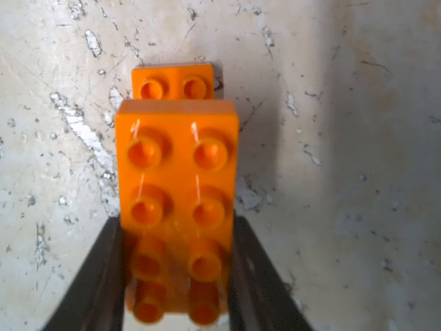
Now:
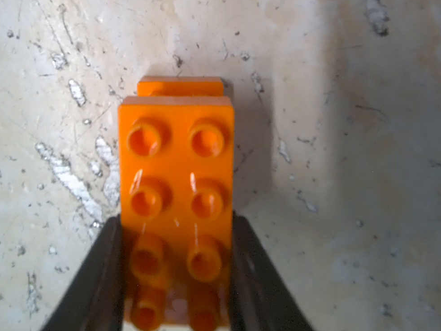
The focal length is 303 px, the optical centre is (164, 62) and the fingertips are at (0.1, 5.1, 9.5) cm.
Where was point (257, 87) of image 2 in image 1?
[268, 41]
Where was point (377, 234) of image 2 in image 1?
[379, 189]
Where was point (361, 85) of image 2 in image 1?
[366, 41]
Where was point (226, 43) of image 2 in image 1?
out of view
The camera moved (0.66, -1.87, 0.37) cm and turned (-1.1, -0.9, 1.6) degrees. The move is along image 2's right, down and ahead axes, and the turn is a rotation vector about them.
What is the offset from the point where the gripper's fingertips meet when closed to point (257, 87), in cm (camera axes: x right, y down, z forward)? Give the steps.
Match in image 1: (268, 41)
Lens distortion: small
Corrected for the turn = (268, 41) rotated by (1.1, 0.9, -1.6) degrees = (273, 32)
Disparity in y = 32 - 87 = -55 px
Pixels from centre = 32 - 62 = -30 px
Depth = (focal length * move down - pixels from centre * move ahead) / disparity = (303 * (-1.87) - (-30) * 0.37) / (-55) = (-566.61 - (-11.1)) / (-55) = -555.51 / (-55) = 10.1 cm
Right of the camera = (x - centre x) * depth / focal length = (257 - 164) * 10.1 / 303 = 3.1 cm
Down from the camera = (y - centre y) * depth / focal length = (87 - 62) * 10.1 / 303 = 0.8 cm
Offset = (right, down, depth) - fingertips = (3.1, 0.8, 10.1) - (0.1, 5.1, 9.5) = (3.0, -4.3, 0.6) cm
Is that point where the fingertips would close? no
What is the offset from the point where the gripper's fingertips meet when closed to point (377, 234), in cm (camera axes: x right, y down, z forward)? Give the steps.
Match in image 1: (379, 189)
Lens distortion: small
Corrected for the turn = (379, 189) rotated by (1.1, 0.9, -1.6) degrees = (388, 178)
Disparity in y = 178 - 234 = -56 px
Pixels from centre = 178 - 62 = 116 px
Depth = (focal length * move down - pixels from centre * move ahead) / disparity = (303 * (-1.87) - 116 * 0.37) / (-56) = (-566.61 - 42.92) / (-56) = -609.53 / (-56) = 10.9 cm
Right of the camera: about 7.6 cm
Down from the camera: about 5.8 cm
Offset = (right, down, depth) - fingertips = (7.6, 5.8, 10.9) - (0.1, 5.1, 9.5) = (7.5, 0.7, 1.4) cm
Is that point where the fingertips would close? no
